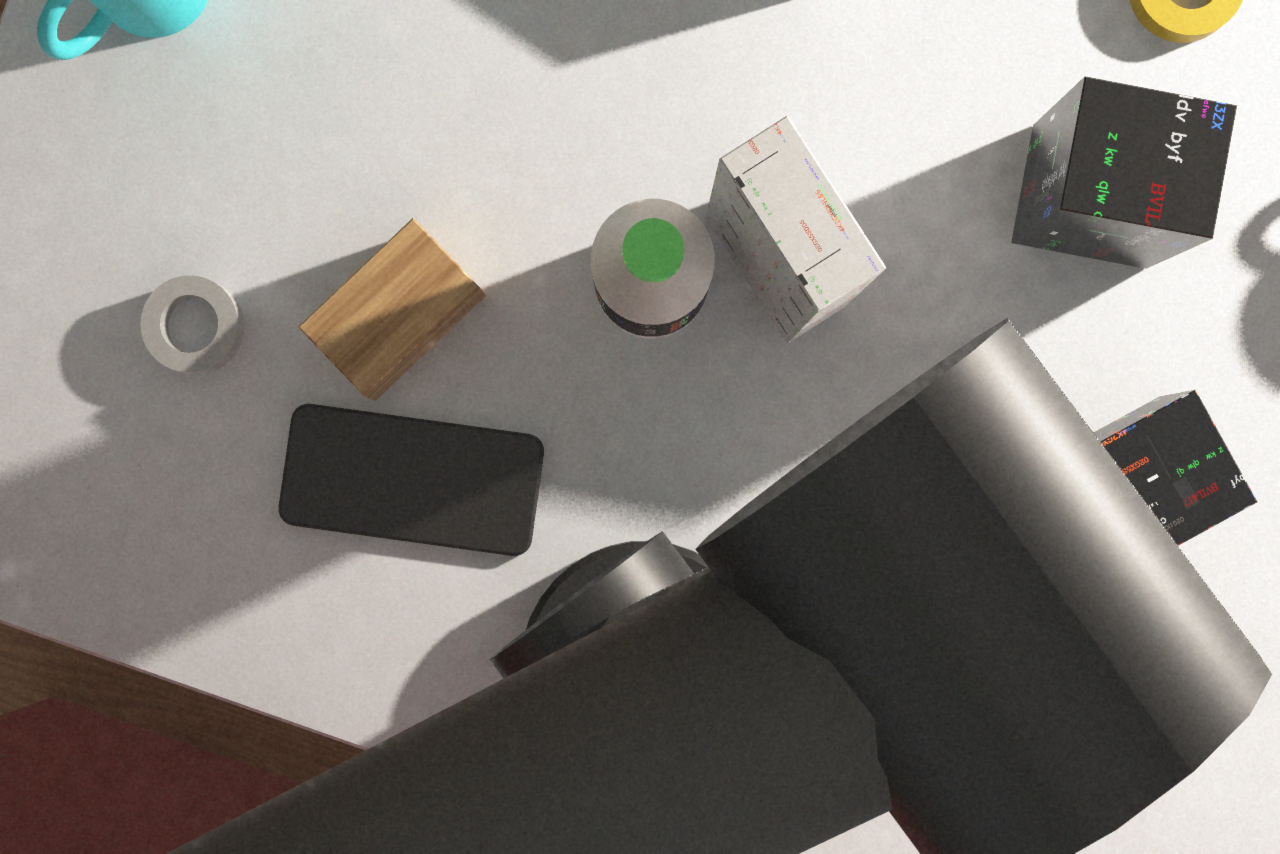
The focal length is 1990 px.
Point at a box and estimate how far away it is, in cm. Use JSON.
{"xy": [789, 230], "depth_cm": 92.2}
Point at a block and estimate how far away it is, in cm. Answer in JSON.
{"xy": [392, 310], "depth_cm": 106.9}
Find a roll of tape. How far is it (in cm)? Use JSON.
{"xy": [162, 313], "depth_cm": 109.9}
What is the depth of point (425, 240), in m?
1.07
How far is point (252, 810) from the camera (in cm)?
57.5
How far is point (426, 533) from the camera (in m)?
1.10
